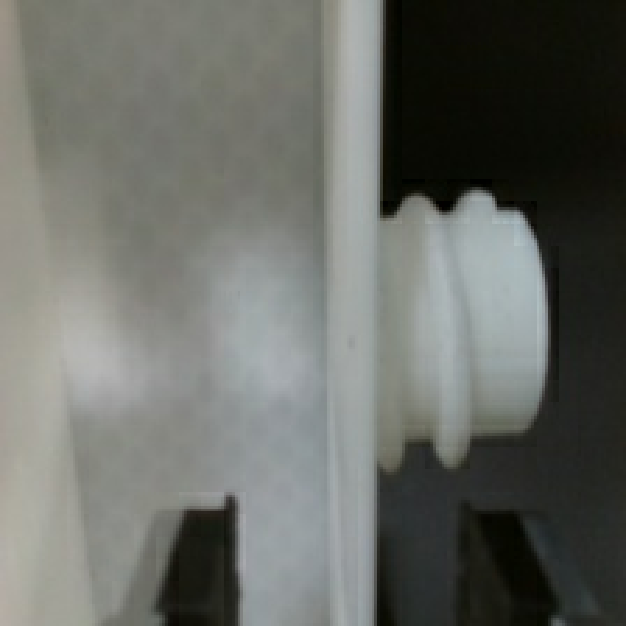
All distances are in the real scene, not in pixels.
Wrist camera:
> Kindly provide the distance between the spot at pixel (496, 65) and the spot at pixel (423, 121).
~0.6 inches.
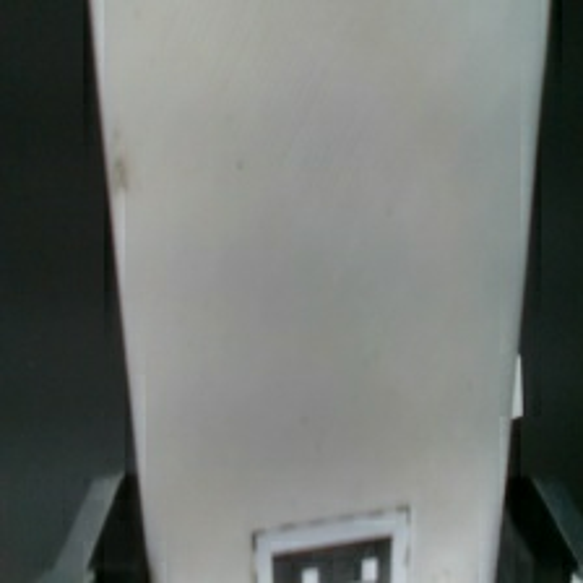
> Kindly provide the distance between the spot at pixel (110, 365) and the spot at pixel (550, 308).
~10.2 inches.
